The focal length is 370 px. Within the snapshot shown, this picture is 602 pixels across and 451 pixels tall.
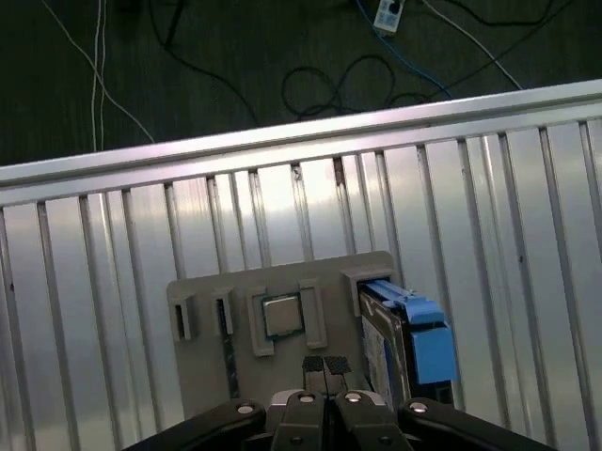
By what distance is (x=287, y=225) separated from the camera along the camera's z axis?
34.9cm

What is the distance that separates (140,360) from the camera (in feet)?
1.126

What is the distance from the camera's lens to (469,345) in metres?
0.348

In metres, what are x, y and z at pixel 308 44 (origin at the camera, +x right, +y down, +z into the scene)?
(0.033, -0.598, 1.198)

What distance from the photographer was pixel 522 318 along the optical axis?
349 mm

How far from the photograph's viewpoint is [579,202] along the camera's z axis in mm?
354

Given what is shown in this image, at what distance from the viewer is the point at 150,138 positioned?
1.189 meters

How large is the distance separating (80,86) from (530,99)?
4.253 ft

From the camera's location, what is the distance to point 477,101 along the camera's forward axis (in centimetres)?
35.2

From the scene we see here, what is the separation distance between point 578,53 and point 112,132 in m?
1.547

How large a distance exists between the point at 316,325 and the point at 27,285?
270 millimetres

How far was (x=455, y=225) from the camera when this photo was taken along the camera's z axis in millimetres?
352

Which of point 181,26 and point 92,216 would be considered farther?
point 181,26

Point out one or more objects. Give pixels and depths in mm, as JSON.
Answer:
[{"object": "dark floor", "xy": [235, 56], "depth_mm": 1194}]

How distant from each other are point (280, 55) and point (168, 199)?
3.276 feet

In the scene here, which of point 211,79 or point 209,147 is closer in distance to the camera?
point 209,147

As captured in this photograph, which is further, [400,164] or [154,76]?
[154,76]

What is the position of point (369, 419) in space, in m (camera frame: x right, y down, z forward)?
(0.019, 0.052, 0.102)
